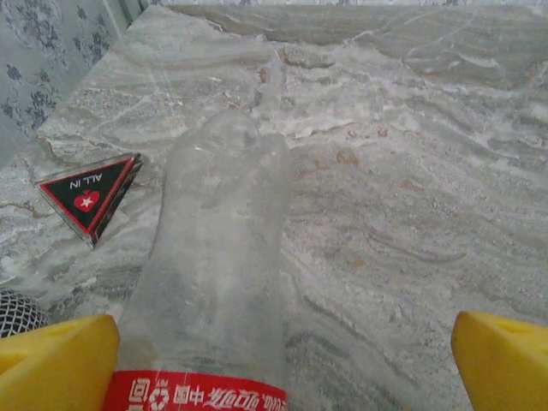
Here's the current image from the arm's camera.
Measured from the camera, the surface at x=530, y=115 is 22.6 centimetres away.
Along the camera's viewing axis, the bottle near x=213, y=257 is 17.8 centimetres out.
From the viewpoint of this photo, the surface at x=120, y=90 is 28.1 centimetres away.
The difference in camera distance, the surface at x=220, y=92 minus the surface at x=320, y=260, is 9.6 centimetres.
As the crow flies, the bottle near x=213, y=257 to the surface at x=530, y=115 is 23.0 centimetres.
Relative to the camera, the surface at x=359, y=233 sits at a depth of 18.0 centimetres.
Of the surface at x=312, y=196 and the surface at x=128, y=146, the one nearer the lens is the surface at x=312, y=196.
The surface at x=128, y=146 and the surface at x=320, y=260 sit about 15.9 centimetres from each other.
